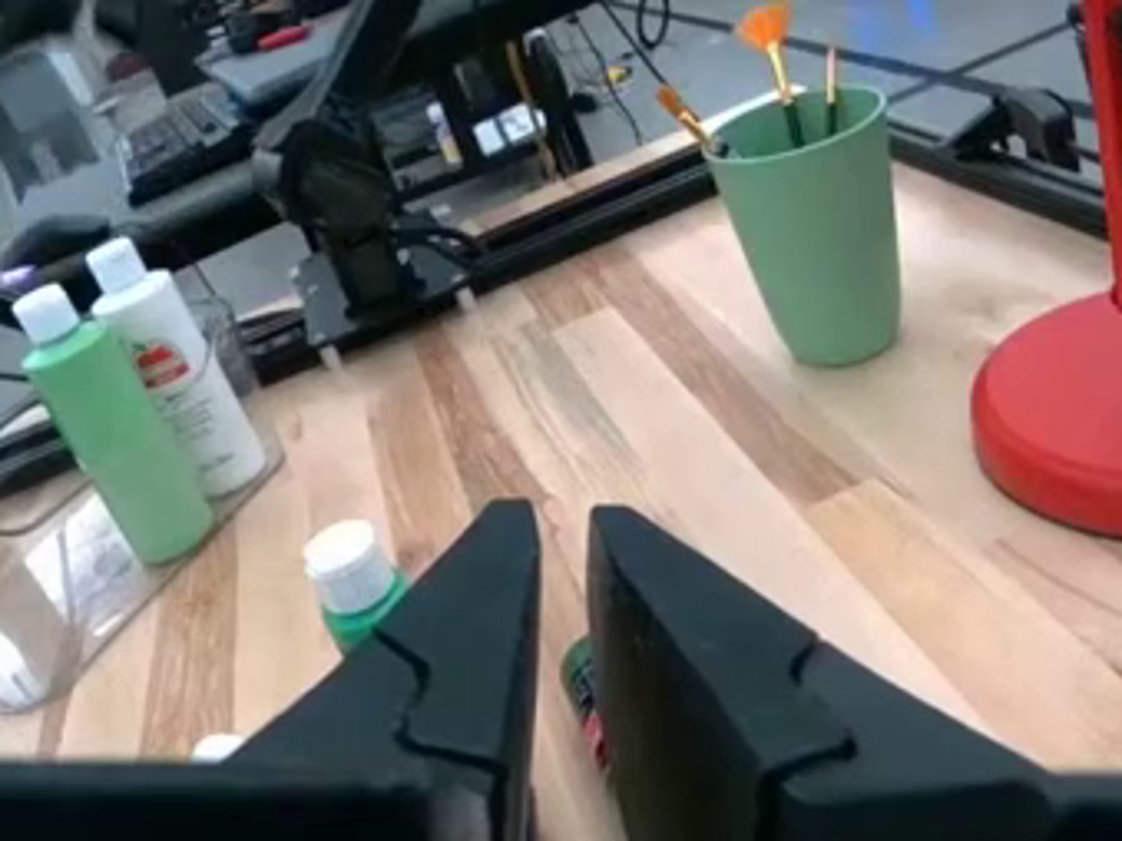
Q: Please tell me whether the cap at (349, 571) or the green bottle at (127, 455) is farther from the camera. Return JSON.
A: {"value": "green bottle"}
Q: In the real world, how long is the green bottle at (127, 455) (centimetres)? Return JSON.
A: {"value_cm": 16.8}
Q: Is the breadth of the green bottle at (127, 455) smaller than 8 centimetres? Return JSON.
A: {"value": true}
Q: Along the viewing direction, how far away is the white bottle at (143, 309) (centimetres)? Return JSON.
A: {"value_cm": 59.9}
